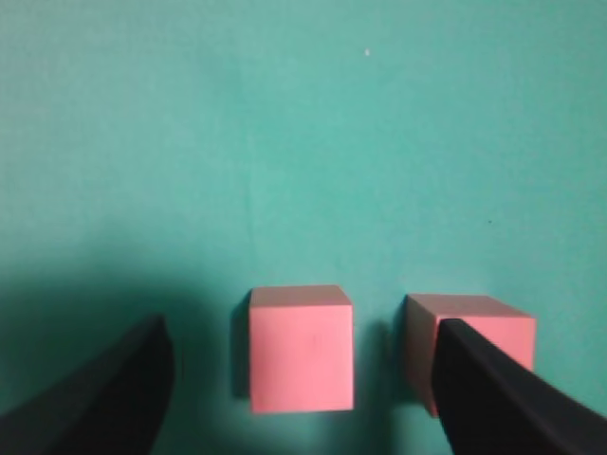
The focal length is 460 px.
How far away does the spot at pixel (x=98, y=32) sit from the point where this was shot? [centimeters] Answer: 15.4
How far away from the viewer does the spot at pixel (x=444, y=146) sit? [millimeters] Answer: 162
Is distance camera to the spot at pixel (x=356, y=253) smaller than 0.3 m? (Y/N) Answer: Y
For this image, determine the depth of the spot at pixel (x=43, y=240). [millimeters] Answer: 154
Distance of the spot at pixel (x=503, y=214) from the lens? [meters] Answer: 0.164
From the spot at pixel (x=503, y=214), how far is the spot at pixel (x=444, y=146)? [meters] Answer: 0.032
